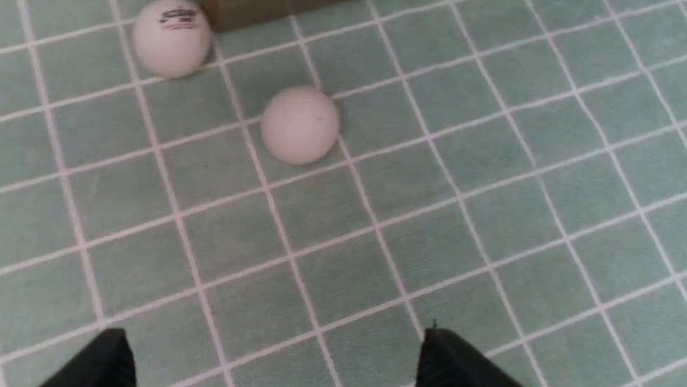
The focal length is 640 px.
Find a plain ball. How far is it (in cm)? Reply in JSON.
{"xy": [299, 118], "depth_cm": 31.3}
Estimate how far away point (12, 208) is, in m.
0.32
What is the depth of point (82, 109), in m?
0.34
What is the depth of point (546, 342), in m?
0.32
